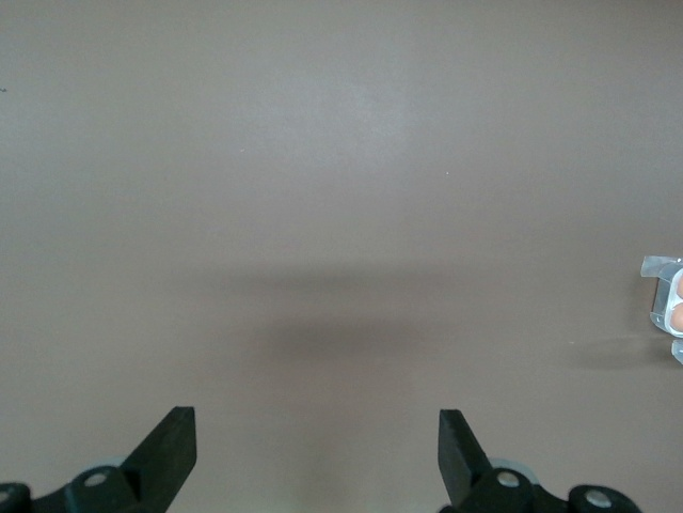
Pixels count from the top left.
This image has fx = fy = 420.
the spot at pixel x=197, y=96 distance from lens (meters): 0.53
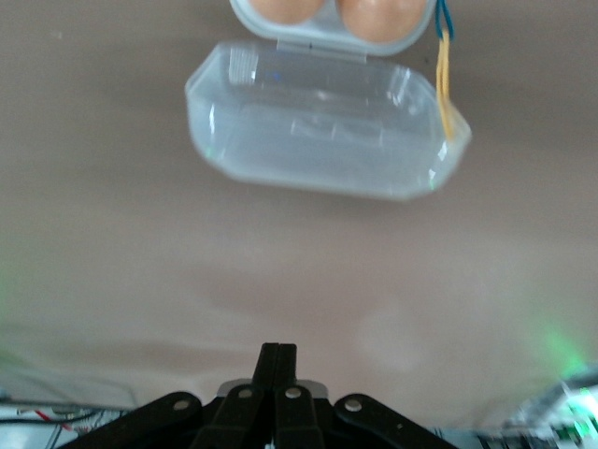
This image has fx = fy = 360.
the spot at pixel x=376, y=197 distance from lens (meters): 0.30
